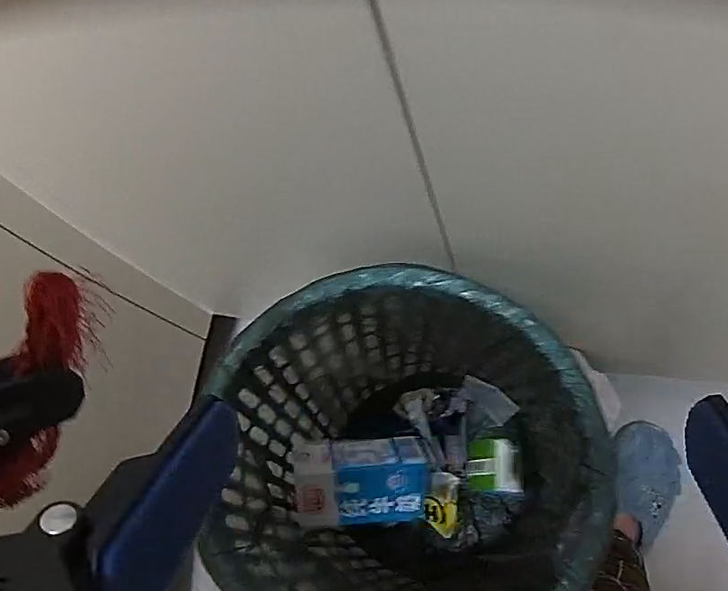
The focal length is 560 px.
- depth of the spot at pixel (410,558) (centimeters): 51.5
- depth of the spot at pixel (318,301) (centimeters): 38.5
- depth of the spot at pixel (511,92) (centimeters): 20.4
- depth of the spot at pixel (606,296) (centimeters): 40.1
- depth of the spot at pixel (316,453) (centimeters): 49.5
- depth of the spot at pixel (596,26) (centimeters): 15.6
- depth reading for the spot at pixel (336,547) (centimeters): 46.5
